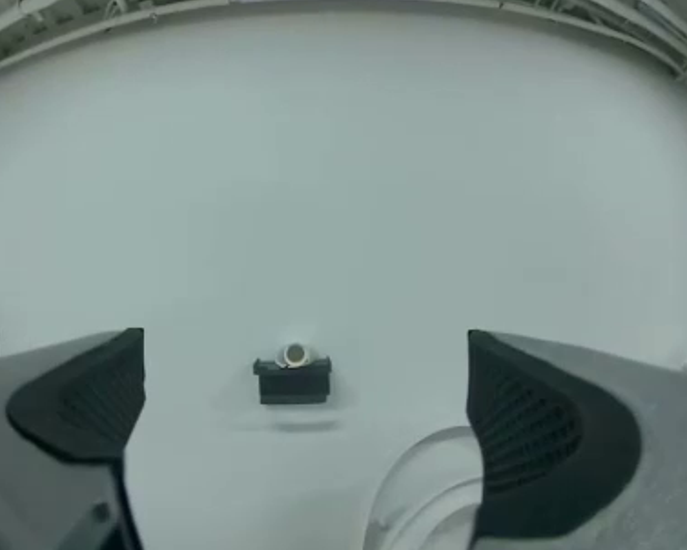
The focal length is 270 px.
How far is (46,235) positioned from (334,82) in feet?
3.797

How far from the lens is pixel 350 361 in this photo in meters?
0.693

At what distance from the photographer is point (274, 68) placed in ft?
2.586

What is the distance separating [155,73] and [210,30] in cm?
33.3

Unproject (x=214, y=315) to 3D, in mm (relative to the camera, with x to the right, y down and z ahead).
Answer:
(-322, 116, 661)

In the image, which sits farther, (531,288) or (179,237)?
(531,288)

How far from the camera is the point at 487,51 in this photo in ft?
3.073

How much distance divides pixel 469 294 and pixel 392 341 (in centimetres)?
24.8

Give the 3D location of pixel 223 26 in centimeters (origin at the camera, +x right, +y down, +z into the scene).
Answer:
(-49.5, -106.6, 79.6)

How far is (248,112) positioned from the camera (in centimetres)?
75.0

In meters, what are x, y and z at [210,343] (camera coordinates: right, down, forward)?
(-0.325, 0.185, 0.652)

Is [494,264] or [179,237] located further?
[494,264]

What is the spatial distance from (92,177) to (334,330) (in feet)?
3.036

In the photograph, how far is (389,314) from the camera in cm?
72.1

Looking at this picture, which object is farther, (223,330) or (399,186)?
(399,186)

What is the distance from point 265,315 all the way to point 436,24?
4.647 feet

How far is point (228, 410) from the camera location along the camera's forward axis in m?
0.638

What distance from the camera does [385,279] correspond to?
0.731 metres

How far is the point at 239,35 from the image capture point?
0.797m

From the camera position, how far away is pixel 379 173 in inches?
30.41

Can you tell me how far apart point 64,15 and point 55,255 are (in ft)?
5.617
